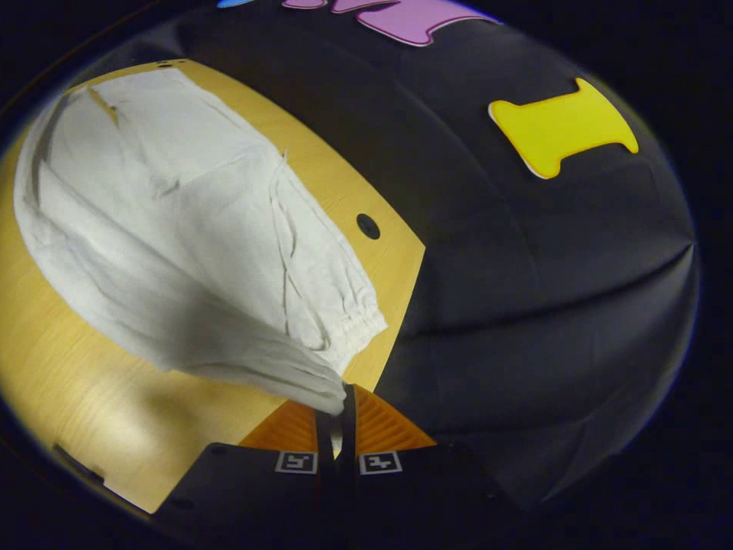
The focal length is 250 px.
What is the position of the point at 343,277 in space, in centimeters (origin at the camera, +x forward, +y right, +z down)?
(28.3, -2.7, 0.4)

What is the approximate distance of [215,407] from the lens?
0.136m

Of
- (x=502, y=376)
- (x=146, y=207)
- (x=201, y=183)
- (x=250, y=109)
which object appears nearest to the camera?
(x=146, y=207)

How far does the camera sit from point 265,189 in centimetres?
26.5

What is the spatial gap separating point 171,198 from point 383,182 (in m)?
0.407

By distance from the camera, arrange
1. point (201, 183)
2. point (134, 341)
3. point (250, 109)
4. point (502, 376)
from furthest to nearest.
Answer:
point (502, 376) → point (250, 109) → point (201, 183) → point (134, 341)

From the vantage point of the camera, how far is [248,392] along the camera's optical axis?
0.161 metres

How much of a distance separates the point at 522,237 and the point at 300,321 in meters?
0.445

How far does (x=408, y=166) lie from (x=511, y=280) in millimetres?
355

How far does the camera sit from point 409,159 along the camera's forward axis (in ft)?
1.345

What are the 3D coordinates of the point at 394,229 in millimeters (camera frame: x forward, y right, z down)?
(484, 58, -104)

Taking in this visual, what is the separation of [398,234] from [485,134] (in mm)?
283

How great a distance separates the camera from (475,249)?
1.619ft

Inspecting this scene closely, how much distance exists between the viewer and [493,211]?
410 mm

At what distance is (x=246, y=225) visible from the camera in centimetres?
22.6

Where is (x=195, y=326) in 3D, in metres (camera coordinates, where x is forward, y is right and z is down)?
(0.149, -0.130, 0.045)

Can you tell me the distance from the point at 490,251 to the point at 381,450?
50.1 cm

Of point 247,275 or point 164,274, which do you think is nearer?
point 164,274

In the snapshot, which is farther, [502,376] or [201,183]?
[502,376]

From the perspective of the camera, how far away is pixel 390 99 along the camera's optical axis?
0.320 m

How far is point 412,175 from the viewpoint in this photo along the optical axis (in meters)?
0.436

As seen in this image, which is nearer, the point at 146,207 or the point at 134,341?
the point at 134,341

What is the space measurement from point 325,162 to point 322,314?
0.342 metres
